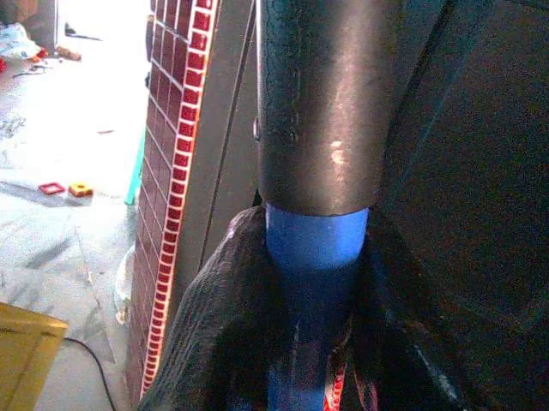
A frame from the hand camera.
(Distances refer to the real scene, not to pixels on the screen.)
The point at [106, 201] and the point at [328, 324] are 133.9 cm apart.
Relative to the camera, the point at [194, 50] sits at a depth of 31.1 cm.
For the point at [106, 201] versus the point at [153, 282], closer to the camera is the point at [153, 282].
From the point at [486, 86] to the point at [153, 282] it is 46.1 cm.
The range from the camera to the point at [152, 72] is 42.2 cm.
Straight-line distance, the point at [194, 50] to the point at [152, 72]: 13.6 cm.
